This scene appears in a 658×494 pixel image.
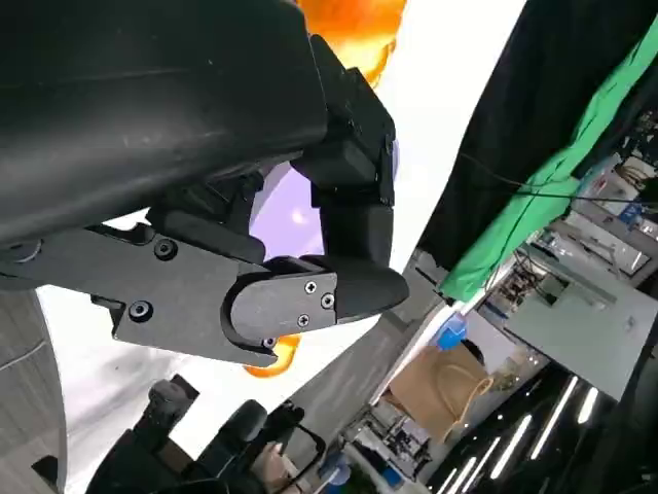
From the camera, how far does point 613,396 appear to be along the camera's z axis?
1.065 metres

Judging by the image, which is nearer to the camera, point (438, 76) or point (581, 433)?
point (438, 76)

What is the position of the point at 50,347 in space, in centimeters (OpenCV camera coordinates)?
(-18.3, 6.4, 25.8)

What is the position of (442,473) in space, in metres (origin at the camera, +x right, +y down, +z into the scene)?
(1.394, 2.919, 5.184)

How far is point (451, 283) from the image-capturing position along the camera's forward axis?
3.138ft

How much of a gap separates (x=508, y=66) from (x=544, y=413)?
5.246m

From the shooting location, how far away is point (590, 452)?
12.871ft

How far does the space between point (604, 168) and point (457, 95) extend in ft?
3.215

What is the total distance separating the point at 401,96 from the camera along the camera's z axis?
1.235 feet

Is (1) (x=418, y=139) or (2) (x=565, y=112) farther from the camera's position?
(2) (x=565, y=112)

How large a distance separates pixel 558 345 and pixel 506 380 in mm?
5258

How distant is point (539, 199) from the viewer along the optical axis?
855 millimetres

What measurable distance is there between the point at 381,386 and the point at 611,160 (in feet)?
3.178

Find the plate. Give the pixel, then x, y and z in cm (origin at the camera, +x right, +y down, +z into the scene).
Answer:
(293, 211), at (-3.6, -3.3, 35.7)

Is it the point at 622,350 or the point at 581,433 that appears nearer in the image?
the point at 622,350

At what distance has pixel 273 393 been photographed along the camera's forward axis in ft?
2.183

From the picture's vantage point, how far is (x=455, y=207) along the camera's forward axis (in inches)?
34.80

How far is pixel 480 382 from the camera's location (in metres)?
1.328
